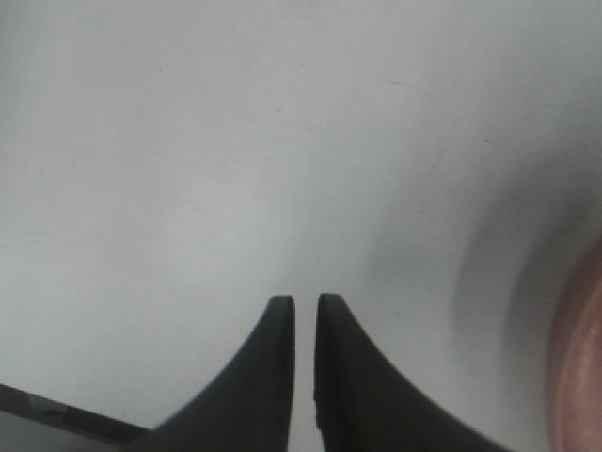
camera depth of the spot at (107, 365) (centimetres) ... 23.4
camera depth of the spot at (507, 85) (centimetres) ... 20.9
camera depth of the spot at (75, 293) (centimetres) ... 23.4
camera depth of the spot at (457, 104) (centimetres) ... 21.2
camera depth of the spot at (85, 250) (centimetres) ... 23.3
